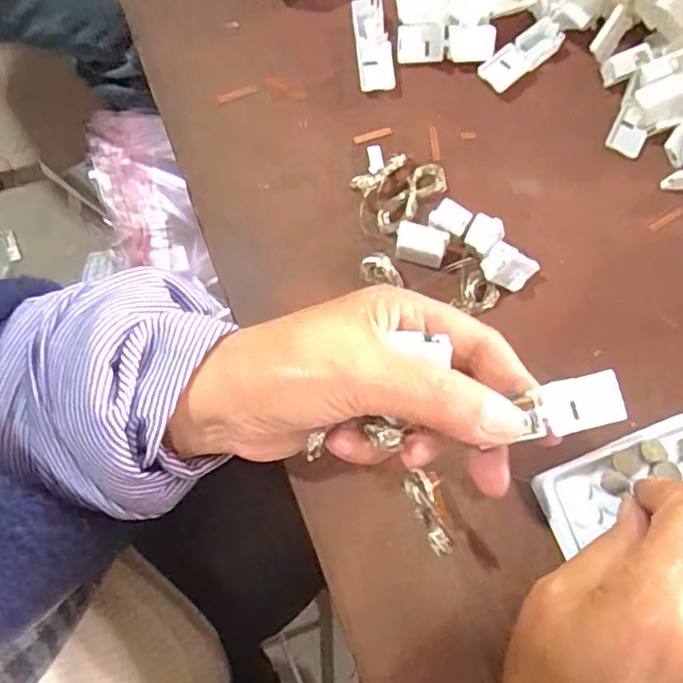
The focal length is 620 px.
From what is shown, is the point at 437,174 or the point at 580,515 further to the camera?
the point at 437,174

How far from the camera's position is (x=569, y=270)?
0.35m

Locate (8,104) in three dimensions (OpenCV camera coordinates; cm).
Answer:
(-62.9, -44.6, 118.6)

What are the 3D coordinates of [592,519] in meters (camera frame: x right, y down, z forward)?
(0.118, 0.083, 0.285)

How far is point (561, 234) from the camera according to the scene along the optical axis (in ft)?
1.16

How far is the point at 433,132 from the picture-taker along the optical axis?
36.0cm

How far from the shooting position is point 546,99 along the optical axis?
37.2 centimetres

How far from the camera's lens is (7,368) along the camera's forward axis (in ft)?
0.86

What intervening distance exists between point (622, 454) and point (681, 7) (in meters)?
0.23

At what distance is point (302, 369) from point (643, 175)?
256mm

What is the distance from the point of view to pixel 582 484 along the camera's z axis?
29.0 cm

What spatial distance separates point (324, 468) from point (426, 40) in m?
0.25

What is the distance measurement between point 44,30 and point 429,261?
0.53 meters

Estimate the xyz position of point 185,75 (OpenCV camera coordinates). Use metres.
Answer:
(-0.092, -0.157, 0.368)

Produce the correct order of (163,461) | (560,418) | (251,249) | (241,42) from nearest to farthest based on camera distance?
1. (560,418)
2. (163,461)
3. (251,249)
4. (241,42)

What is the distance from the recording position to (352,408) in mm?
234

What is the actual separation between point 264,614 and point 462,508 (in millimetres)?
273

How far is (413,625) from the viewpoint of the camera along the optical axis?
11.72 inches

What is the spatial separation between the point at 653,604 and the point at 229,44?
0.36m

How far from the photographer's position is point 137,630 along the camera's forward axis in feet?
1.18

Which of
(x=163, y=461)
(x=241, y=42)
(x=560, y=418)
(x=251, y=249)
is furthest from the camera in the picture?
(x=241, y=42)

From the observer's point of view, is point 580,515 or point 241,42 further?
point 241,42

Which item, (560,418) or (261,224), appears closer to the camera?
(560,418)
